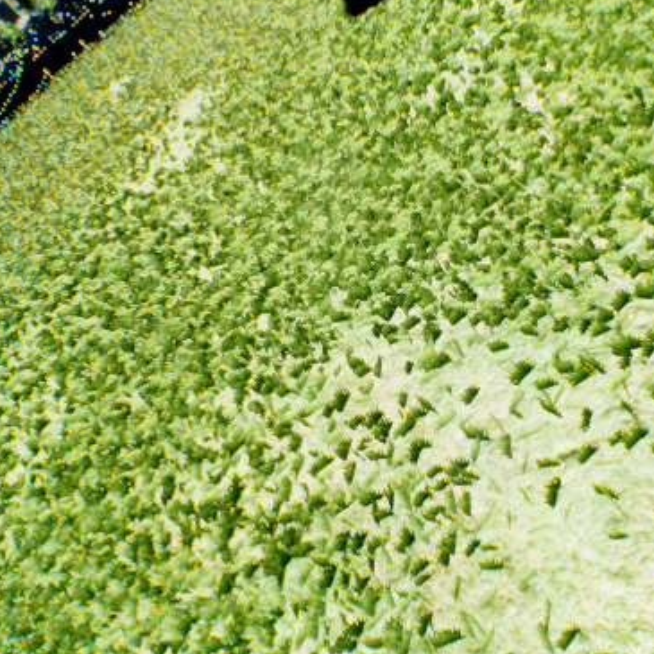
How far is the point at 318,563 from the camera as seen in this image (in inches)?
96.5

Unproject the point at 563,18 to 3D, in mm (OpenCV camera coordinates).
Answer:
(1610, -2098, 3593)

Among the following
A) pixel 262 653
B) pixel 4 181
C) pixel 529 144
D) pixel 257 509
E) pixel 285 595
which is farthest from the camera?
pixel 4 181

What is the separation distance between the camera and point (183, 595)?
285 cm

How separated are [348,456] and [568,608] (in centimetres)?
116

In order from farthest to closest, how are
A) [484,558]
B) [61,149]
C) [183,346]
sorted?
[61,149], [183,346], [484,558]

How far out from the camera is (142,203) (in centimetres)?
668

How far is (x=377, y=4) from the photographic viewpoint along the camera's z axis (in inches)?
244

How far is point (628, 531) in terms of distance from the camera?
5.84 ft

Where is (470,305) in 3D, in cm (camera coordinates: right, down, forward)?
(70, -11, 268)

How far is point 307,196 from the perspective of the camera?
439cm

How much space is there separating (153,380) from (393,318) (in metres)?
1.86

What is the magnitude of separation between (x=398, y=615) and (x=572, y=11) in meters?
3.85

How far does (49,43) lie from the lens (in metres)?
21.5

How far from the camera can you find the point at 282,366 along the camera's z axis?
341 cm

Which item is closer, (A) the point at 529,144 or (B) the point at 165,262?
(A) the point at 529,144

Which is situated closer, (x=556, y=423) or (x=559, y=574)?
(x=559, y=574)

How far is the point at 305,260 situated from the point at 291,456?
138cm

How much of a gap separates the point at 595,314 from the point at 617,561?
0.97 meters

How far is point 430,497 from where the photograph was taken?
228 cm

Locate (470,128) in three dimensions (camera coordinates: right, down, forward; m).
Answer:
(0.94, -1.30, 3.57)

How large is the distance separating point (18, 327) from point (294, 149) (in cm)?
365

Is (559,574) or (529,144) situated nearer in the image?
(559,574)
